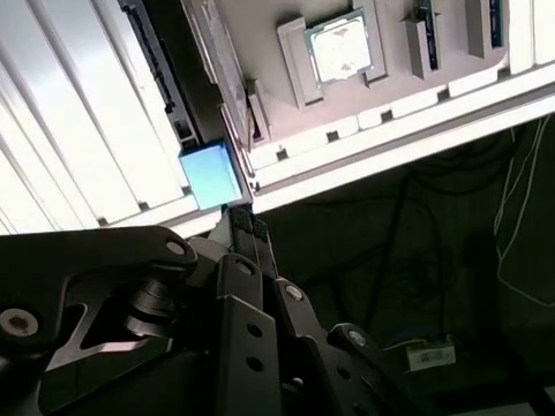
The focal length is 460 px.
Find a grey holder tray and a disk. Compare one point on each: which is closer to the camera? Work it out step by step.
Grey holder tray: pixel (397, 93), depth: about 31.4 cm
Disk: pixel (210, 176), depth: about 19.5 cm
Compare the depths: 19.5 < 31.4
Closer to the camera: disk
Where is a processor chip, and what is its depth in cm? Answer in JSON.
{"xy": [342, 48], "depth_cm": 29.0}
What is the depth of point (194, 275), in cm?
12.1
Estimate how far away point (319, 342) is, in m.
0.104
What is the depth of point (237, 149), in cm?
19.4
